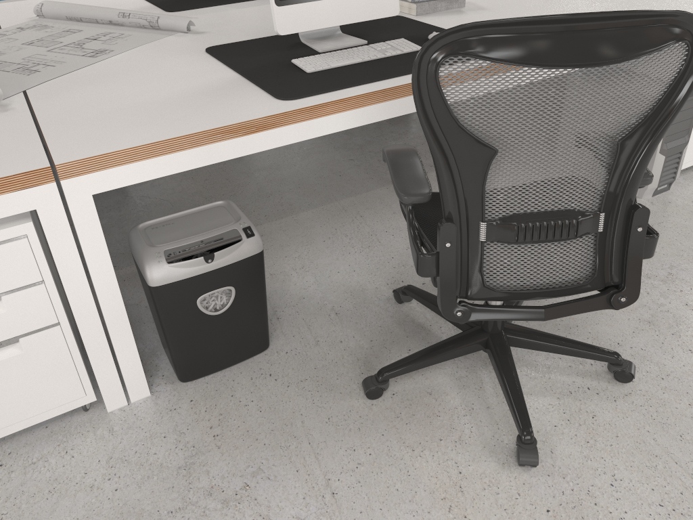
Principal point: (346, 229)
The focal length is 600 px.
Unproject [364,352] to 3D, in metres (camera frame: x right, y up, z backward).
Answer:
(0.06, -0.39, -1.90)

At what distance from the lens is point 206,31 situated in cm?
240

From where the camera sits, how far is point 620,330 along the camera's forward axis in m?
1.95

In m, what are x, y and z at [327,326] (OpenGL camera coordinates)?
(-0.06, -0.32, -2.02)

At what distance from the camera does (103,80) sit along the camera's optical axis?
1.88 metres

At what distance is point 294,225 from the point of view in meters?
2.58

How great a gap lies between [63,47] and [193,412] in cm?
147

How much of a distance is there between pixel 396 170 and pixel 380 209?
1208mm

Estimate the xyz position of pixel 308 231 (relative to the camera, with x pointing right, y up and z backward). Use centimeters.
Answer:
(-16, -1, -254)

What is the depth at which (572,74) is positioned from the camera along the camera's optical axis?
1.14 meters

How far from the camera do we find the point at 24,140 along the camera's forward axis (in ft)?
4.87

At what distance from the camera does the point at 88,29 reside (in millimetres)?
2503

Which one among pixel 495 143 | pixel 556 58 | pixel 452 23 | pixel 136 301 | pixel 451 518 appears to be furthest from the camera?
pixel 452 23

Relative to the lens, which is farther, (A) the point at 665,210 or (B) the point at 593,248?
(A) the point at 665,210

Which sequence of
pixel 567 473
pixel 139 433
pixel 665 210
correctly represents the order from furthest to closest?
pixel 665 210 → pixel 139 433 → pixel 567 473

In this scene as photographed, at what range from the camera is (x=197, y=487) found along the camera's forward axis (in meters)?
1.51

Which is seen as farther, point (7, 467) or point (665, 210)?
point (665, 210)

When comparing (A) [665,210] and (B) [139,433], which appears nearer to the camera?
(B) [139,433]

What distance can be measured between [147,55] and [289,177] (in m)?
1.03

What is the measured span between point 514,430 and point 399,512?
0.40 meters

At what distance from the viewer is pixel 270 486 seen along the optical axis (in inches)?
59.3

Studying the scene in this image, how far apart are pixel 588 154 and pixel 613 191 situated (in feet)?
0.41

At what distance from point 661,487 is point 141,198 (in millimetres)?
2365
